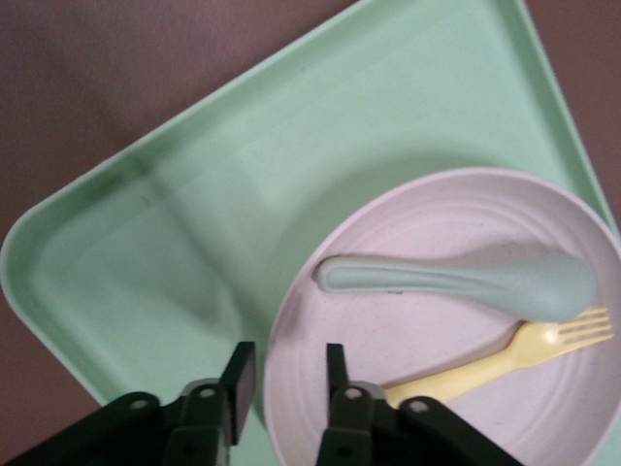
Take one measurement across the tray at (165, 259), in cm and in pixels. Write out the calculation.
True size ~ 26.9 cm
Opposite edges: (7, 298), (558, 89)
Apparent size = sqrt((558 - 7)**2 + (298 - 89)**2) = 589 px
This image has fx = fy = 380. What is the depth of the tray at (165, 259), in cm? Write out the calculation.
Distance from the camera = focal length * true size / apparent size = 380 * 26.9 / 589 = 17.4 cm
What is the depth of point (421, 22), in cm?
17.4
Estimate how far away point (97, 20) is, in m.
0.15
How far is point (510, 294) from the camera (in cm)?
18.3
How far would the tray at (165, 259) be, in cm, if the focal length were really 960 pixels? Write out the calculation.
Distance from the camera = focal length * true size / apparent size = 960 * 26.9 / 589 = 43.8 cm
